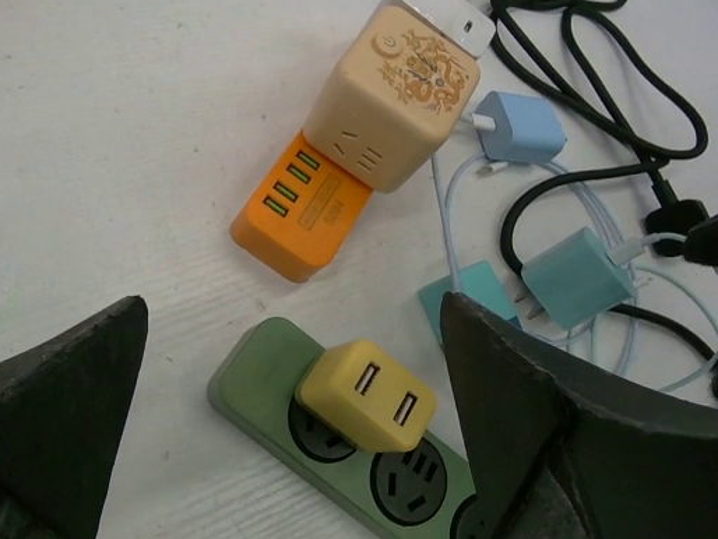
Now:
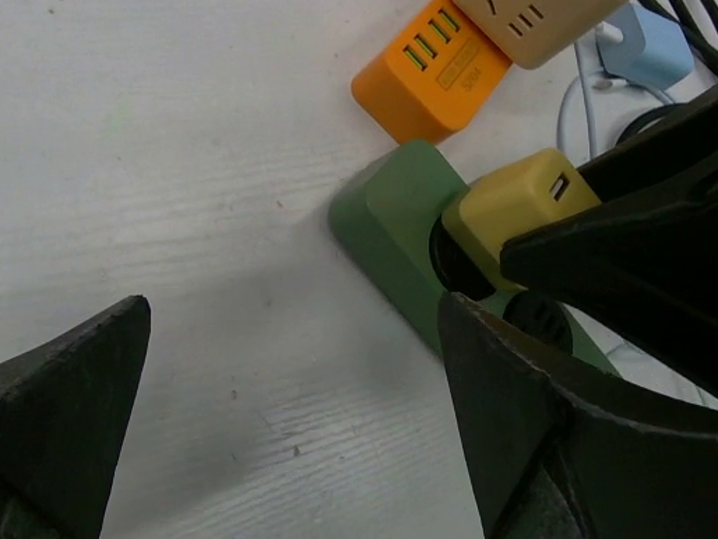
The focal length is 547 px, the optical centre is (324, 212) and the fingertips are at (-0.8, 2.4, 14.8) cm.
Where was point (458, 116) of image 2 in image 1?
[324, 252]
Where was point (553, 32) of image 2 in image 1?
[395, 167]
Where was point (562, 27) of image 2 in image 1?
[400, 163]
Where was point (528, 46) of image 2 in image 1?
[379, 177]
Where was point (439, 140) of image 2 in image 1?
[309, 276]
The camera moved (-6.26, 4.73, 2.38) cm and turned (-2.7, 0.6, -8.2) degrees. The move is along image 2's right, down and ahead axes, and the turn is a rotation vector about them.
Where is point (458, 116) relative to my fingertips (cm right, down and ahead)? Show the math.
In image 1: (324, 252)
Lens distortion: small
Without the rotation = (324, 252) rotated by (2.7, -0.6, 8.2) degrees = (314, 225)
Shift in x = 314 - 458 = -144 px
Pixels from centre = 314 - 324 = -10 px
Depth = (focal length · move right - pixels from centre · move ahead) / shift = (547 · (-6.26) - (-10) · 2.38) / (-144) = (-3424.22 - (-23.8)) / (-144) = -3400.42 / (-144) = 23.6 cm
Right of the camera = (x - centre x) · depth / focal length = (458 - 324) · 23.6 / 547 = 5.8 cm
Down from the camera = (y - centre y) · depth / focal length = (116 - 212) · 23.6 / 547 = -4.1 cm
Offset = (right, down, depth) - fingertips = (5.8, -4.1, 23.6) - (-0.8, 2.4, 14.8) = (6.6, -6.5, 8.8) cm
If I closed now, would that point be between the fingertips? no
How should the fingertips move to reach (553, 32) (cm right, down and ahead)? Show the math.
In image 1: (395, 167)
Lens distortion: small
Without the rotation = (395, 167) rotated by (2.7, -0.6, 8.2) degrees = (397, 151)
Shift in x = 397 - 553 = -156 px
Pixels from centre = 397 - 324 = 73 px
Depth = (focal length · move right - pixels from centre · move ahead) / shift = (547 · (-6.26) - 73 · 2.38) / (-156) = (-3424.22 - 173.74) / (-156) = -3597.96 / (-156) = 23.1 cm
Right of the camera = (x - centre x) · depth / focal length = (553 - 324) · 23.1 / 547 = 9.7 cm
Down from the camera = (y - centre y) · depth / focal length = (32 - 212) · 23.1 / 547 = -7.6 cm
Offset = (right, down, depth) - fingertips = (9.7, -7.6, 23.1) - (-0.8, 2.4, 14.8) = (10.5, -10.0, 8.3) cm
If I closed now, would that point be between the fingertips? no
